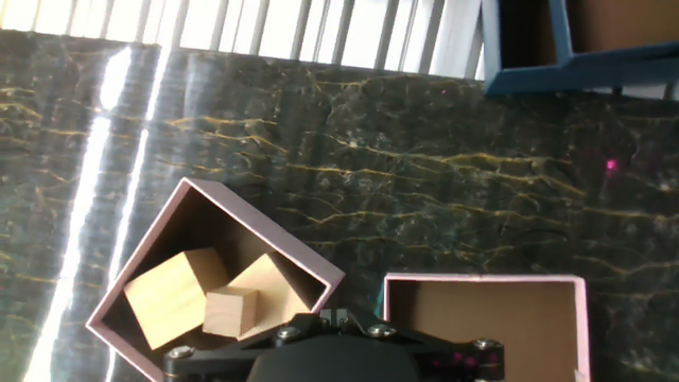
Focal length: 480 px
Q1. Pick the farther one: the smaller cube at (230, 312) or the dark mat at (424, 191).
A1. The dark mat sits farther back.

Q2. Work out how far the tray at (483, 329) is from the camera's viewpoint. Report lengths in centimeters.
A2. 40.7 cm, roughly.

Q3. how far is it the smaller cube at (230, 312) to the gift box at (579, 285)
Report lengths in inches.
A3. They're about 10.7 in apart.

